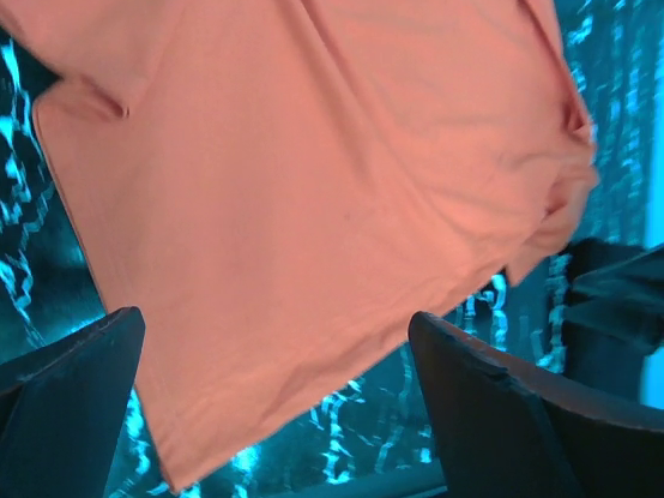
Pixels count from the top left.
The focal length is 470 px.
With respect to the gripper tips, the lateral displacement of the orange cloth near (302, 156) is 1.5 centimeters right.
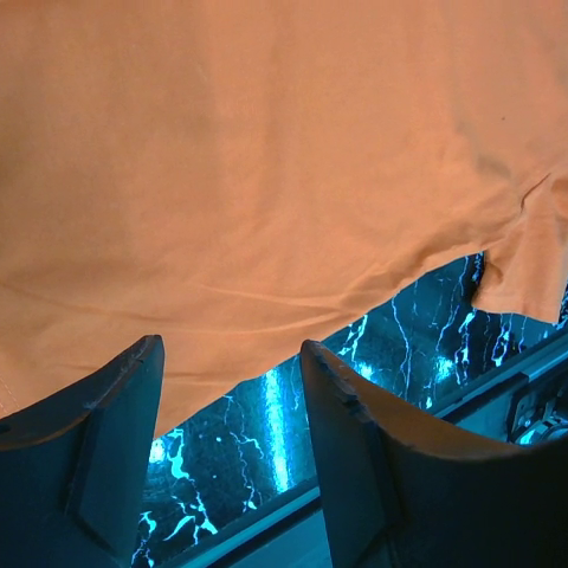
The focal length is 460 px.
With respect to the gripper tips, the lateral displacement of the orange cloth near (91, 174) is 6.3 centimeters left.
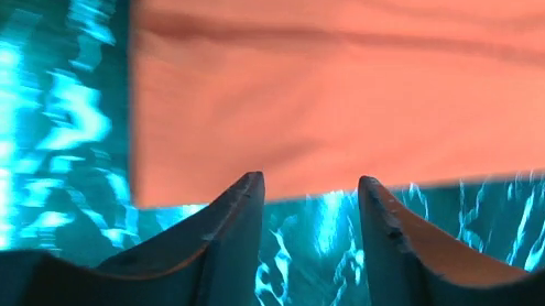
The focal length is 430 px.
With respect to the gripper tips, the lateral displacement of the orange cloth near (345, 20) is 1.9 centimeters right.
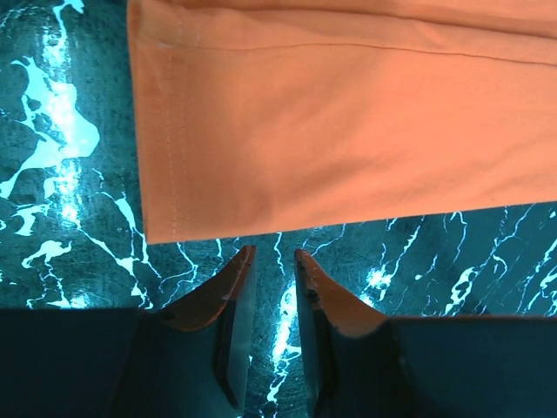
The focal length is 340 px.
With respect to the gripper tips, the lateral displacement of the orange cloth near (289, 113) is 0.6 centimeters right.
